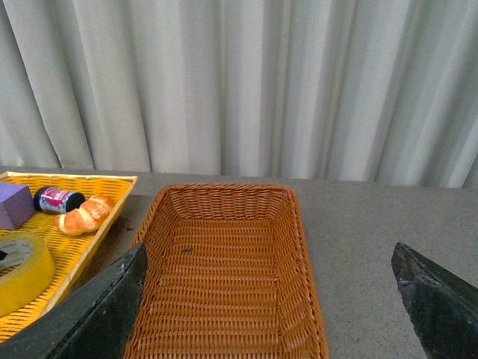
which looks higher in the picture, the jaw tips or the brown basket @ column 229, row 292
The jaw tips.
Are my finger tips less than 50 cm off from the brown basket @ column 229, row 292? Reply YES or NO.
YES.
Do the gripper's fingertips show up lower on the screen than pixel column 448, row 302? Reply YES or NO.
NO.
